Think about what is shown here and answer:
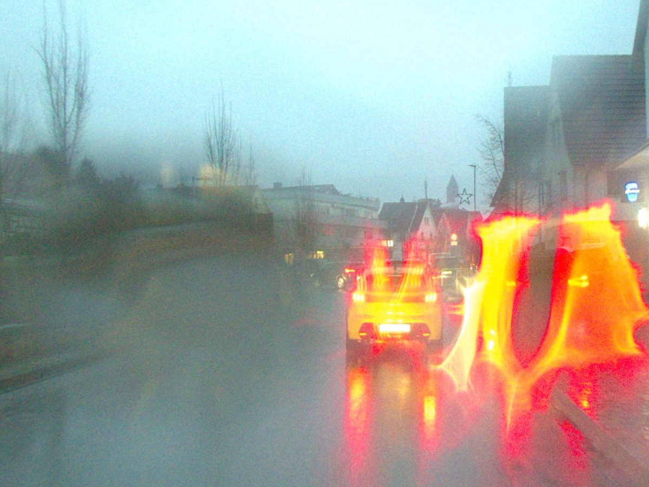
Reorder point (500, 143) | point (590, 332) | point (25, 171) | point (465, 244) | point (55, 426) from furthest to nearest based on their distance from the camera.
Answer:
point (465, 244) → point (25, 171) → point (500, 143) → point (590, 332) → point (55, 426)

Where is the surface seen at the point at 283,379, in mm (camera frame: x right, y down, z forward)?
(-537, 1698, 11429)

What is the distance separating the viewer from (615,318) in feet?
58.5

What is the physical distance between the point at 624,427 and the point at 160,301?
1437 centimetres

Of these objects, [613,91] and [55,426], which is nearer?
[55,426]

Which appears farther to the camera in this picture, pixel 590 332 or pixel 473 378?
pixel 590 332

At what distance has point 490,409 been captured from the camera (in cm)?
897

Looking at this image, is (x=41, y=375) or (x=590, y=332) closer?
(x=41, y=375)

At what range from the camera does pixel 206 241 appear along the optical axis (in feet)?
193

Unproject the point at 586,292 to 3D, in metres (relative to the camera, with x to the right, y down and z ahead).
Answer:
(5.13, 0.91, 16.69)

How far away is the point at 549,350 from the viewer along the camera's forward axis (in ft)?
47.5

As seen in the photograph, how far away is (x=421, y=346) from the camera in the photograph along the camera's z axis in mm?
14409

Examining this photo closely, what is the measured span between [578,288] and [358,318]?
4.90 meters

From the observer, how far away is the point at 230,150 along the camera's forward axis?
1213 inches

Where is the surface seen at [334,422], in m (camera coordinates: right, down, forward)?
(0.10, 1.66, 8.47)

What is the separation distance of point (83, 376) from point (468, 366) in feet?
17.5

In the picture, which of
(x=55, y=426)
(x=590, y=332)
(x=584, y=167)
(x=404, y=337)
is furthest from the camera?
(x=584, y=167)

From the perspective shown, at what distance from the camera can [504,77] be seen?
22.5 metres

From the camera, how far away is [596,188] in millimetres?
34165

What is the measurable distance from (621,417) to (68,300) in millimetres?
10913

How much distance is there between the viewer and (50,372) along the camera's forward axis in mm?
11774

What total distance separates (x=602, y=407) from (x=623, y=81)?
30830mm

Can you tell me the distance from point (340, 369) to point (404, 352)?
2527 millimetres
